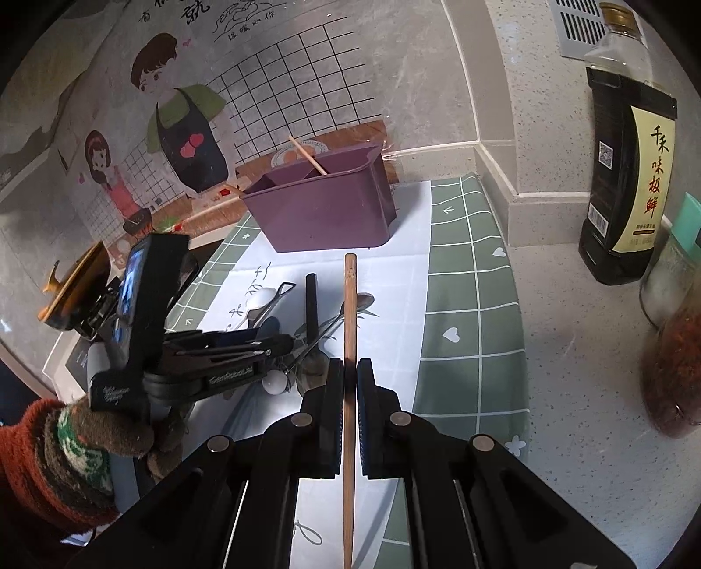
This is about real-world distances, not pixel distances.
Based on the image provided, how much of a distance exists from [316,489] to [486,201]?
0.361 m

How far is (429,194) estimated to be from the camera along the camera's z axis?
37.3 cm

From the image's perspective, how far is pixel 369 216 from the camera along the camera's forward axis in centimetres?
29.5

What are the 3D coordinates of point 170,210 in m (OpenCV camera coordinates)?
(-0.486, -0.235, 0.588)

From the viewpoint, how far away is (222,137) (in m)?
0.421

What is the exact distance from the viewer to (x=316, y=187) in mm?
281

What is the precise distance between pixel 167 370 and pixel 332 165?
1.020ft

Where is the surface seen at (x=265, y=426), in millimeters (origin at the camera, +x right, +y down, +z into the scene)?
(-72, 111, 205)

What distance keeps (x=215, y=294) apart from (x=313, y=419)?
354 mm

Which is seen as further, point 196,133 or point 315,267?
point 196,133

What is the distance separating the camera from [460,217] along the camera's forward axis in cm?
30.8

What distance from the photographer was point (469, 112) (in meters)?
0.316

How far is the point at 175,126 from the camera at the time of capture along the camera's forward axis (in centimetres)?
40.0

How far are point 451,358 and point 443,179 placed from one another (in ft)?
1.025

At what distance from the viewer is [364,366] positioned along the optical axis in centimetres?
11.4

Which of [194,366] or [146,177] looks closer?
[194,366]

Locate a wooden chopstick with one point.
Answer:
(349, 315)

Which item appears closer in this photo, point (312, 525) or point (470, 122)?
point (312, 525)

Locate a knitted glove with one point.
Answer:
(88, 442)

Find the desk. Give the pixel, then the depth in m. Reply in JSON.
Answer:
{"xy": [570, 350], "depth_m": 0.160}
